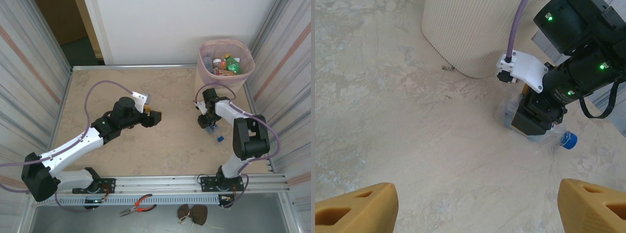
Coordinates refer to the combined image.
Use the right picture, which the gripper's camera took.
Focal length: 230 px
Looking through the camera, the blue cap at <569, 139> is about 17 inches away.
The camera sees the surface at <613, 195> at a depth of 3 inches.
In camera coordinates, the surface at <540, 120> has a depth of 14 inches.
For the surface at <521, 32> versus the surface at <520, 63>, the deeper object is the surface at <521, 32>.
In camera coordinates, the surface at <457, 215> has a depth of 13 inches.
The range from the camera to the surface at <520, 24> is 14 inches.
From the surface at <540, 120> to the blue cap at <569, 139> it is 4 inches.
